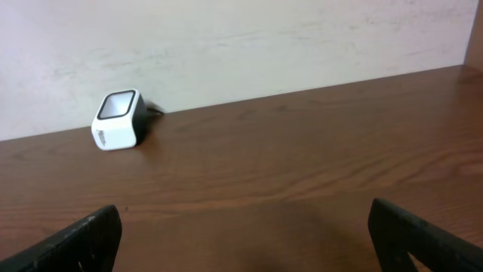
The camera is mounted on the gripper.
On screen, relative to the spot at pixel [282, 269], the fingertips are higher.
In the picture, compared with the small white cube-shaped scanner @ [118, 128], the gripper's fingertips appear lower.
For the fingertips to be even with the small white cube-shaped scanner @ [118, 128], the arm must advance 0.363 m.
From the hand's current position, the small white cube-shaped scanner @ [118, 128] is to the left.
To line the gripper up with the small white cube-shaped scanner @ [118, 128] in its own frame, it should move 0.238 m left and 0.113 m down.
